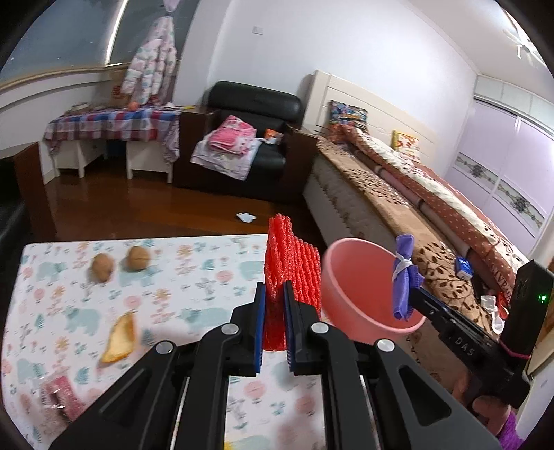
<question>depth from camera for the covered desk at pixel [111, 121]
Answer in a sentence.</question>
<answer>The image puts the covered desk at pixel [111, 121] at a depth of 97 centimeters.</answer>
<question>How far do you reckon the covered desk at pixel [111, 121] is from the bed at pixel [416, 208]? Answer in a sentence.</question>
<answer>The actual distance between the covered desk at pixel [111, 121] and the bed at pixel [416, 208] is close to 187 centimeters.</answer>
<question>what is distance of the white scrap at pixel [246, 217] to the camera
Answer in a sentence.</question>
<answer>Looking through the camera, the white scrap at pixel [246, 217] is about 131 centimeters away.</answer>
